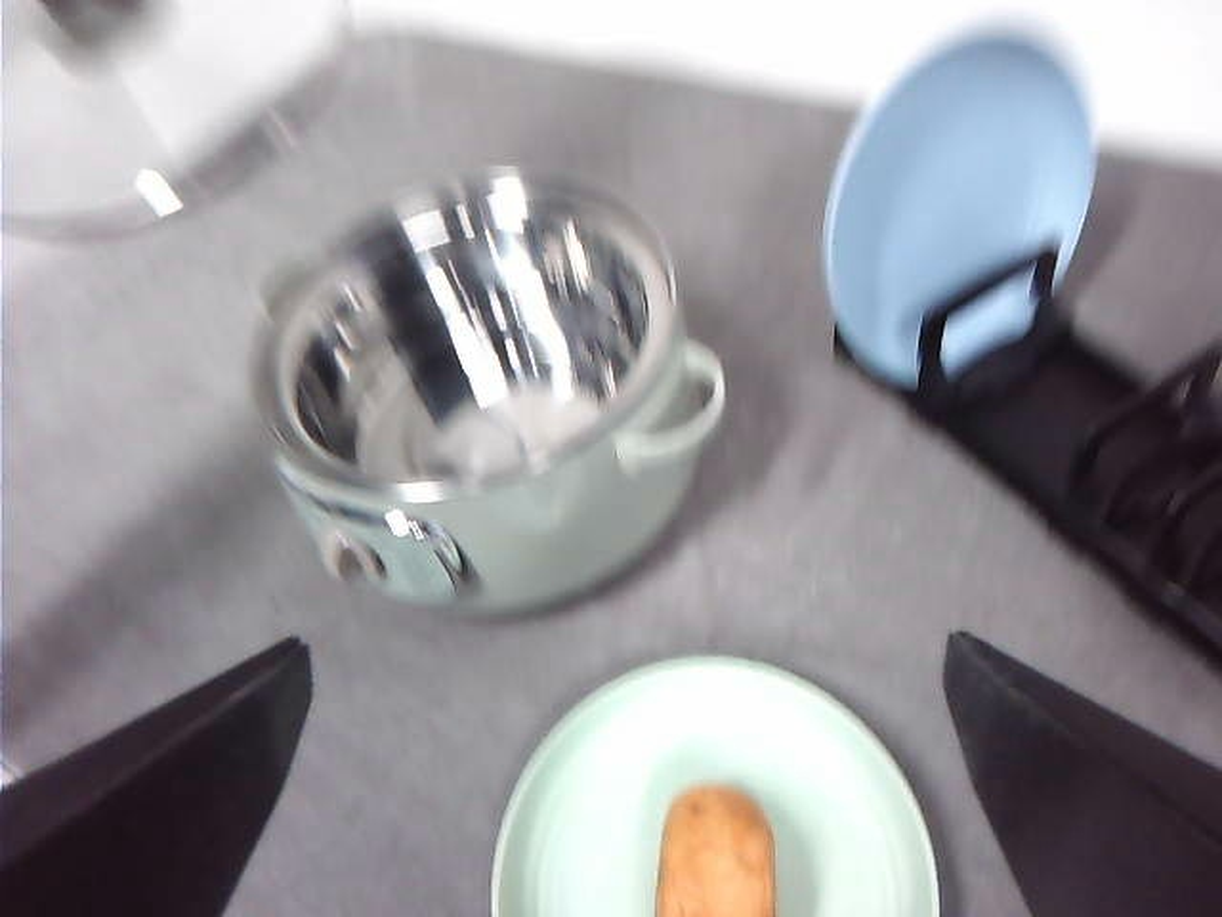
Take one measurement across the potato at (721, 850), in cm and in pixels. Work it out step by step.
Actual size: about 4.9 cm
Edges: (661, 850), (774, 850)
Size in the image = 774 - 661 = 113 px
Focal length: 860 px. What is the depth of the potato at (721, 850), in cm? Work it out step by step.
Depth = focal length * actual size / size in the image = 860 * 4.9 / 113 = 37.3 cm
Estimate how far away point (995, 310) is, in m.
0.560
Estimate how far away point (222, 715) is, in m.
0.089
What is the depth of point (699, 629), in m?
0.492
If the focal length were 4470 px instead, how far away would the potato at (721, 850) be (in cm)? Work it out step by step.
Depth = focal length * actual size / size in the image = 4470 * 4.9 / 113 = 193.8 cm
